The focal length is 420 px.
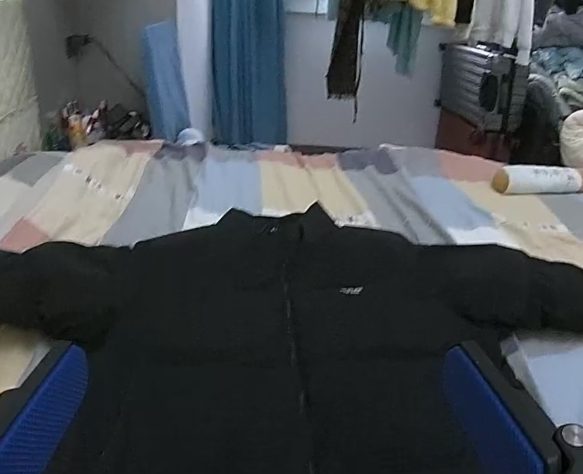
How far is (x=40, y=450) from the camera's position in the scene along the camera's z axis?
75 mm

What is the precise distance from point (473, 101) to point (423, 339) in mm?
1852

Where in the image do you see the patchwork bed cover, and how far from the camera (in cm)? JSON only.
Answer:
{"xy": [201, 189], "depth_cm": 91.8}

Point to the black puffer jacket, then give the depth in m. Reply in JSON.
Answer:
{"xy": [269, 388], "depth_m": 0.451}

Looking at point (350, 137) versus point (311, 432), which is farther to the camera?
point (350, 137)

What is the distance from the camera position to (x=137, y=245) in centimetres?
66.3

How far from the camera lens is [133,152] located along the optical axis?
1.097 meters

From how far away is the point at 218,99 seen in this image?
223.6 cm

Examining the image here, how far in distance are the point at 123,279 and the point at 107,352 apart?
13.2cm

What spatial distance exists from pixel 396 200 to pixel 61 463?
806 millimetres

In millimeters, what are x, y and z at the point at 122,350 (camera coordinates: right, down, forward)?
(-211, 144, 488)

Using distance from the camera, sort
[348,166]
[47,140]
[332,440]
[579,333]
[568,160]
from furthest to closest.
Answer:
[568,160]
[47,140]
[348,166]
[579,333]
[332,440]

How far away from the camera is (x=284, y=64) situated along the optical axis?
227.0 cm

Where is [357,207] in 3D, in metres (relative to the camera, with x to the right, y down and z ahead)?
(0.141, -0.063, 0.897)

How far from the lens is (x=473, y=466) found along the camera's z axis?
0.361 m

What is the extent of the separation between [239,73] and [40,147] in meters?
1.282

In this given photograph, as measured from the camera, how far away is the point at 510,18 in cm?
129.0

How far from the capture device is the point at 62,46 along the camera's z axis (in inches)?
49.90

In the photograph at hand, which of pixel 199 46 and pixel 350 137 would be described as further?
pixel 350 137
